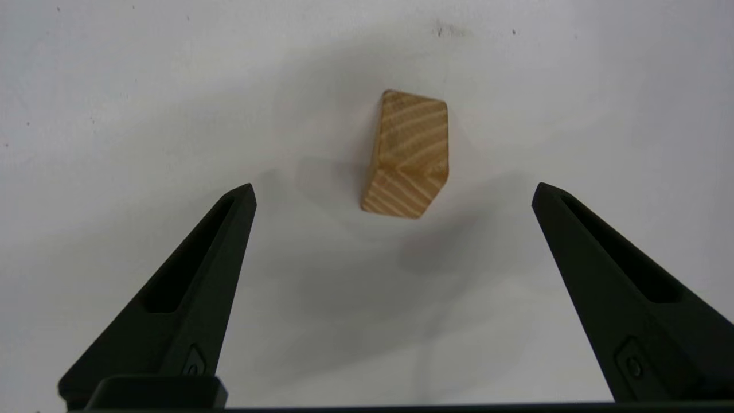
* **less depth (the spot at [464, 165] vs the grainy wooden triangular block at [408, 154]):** the grainy wooden triangular block at [408, 154]
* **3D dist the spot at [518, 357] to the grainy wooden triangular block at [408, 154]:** 12.4cm
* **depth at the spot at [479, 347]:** 18.0cm
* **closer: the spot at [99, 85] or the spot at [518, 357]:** the spot at [99, 85]
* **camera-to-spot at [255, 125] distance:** 14.2cm
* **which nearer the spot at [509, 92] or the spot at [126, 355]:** the spot at [126, 355]
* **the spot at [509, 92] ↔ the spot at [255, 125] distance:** 9.9cm
